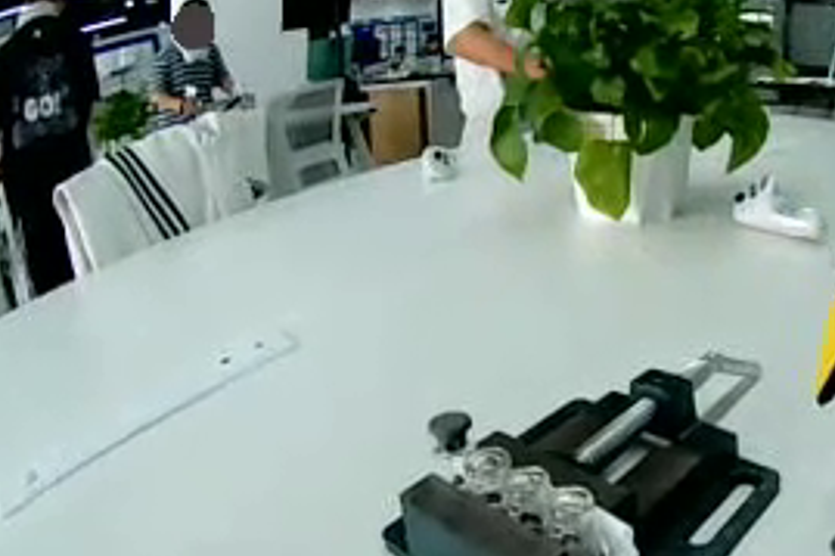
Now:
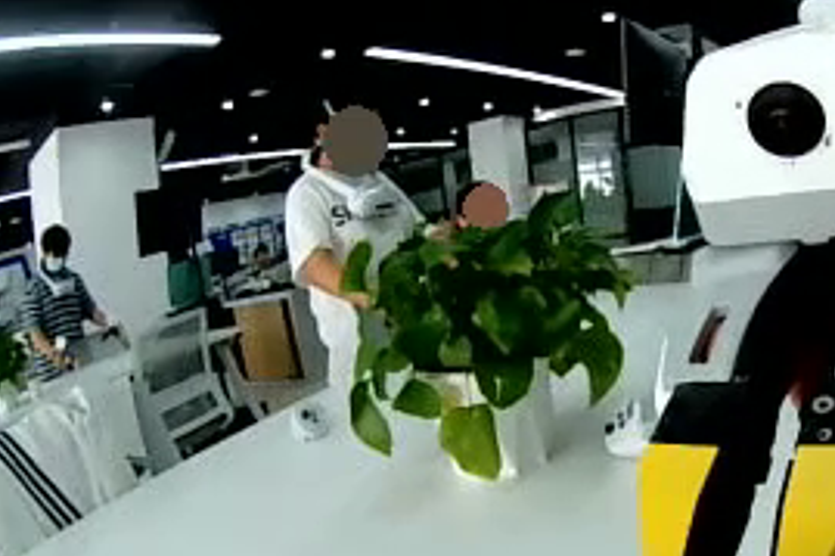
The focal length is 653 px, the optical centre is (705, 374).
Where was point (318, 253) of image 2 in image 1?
[473, 26]
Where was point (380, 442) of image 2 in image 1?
[514, 166]
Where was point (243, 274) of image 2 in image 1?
[383, 66]
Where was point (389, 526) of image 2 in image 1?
[505, 247]
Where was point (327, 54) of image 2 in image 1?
out of view
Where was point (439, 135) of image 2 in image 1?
out of view
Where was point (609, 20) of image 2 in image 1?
out of view
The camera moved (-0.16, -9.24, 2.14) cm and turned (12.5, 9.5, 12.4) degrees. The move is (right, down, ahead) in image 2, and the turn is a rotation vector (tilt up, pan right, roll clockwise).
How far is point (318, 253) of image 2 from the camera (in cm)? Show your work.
Match in image 1: (473, 26)
Lens distortion: too large to triangulate
Depth ≈ 130.8 cm
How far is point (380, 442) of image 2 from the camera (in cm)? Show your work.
Match in image 1: (514, 166)
Lens distortion: too large to triangulate
Depth ≈ 62.8 cm
